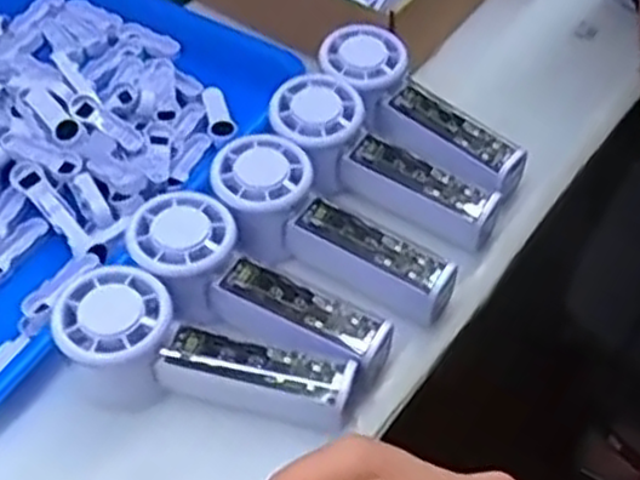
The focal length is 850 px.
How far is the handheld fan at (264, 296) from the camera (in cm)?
46.9
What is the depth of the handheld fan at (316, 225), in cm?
50.0
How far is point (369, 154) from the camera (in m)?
0.51
